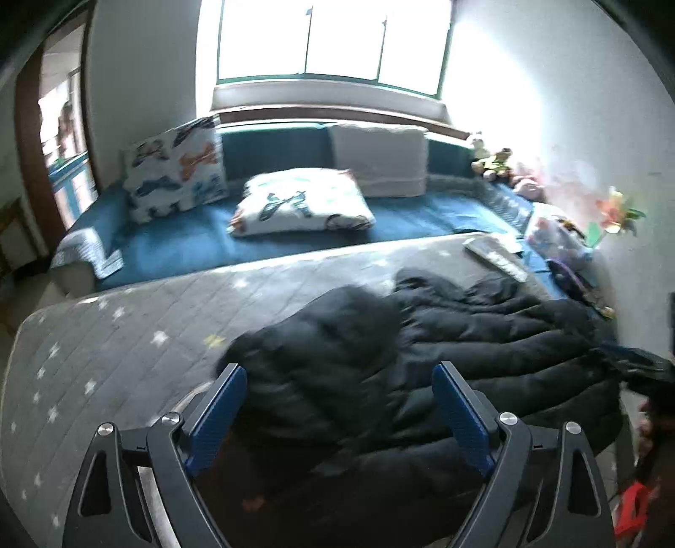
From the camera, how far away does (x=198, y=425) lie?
70mm

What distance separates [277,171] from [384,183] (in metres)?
0.648

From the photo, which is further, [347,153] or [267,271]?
[347,153]

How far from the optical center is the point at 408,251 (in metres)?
0.538

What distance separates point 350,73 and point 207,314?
2.382m

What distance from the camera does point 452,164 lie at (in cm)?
157.2

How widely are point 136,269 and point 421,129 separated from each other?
1758 mm

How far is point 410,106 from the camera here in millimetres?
1870

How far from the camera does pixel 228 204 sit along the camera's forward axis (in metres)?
1.299

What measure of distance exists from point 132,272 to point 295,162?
107.7 centimetres

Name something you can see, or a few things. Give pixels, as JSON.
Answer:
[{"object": "black puffer jacket", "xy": [422, 358]}, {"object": "grey star-print mattress", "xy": [105, 337]}]

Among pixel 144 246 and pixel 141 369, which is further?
pixel 144 246

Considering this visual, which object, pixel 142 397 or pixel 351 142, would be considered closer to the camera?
pixel 142 397

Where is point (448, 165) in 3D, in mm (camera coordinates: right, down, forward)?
(779, -882, 1572)

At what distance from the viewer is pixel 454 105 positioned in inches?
71.25

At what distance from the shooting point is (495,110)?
1372mm

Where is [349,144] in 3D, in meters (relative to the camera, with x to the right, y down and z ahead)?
(0.069, -0.855, 1.351)

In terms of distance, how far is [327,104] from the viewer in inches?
68.18
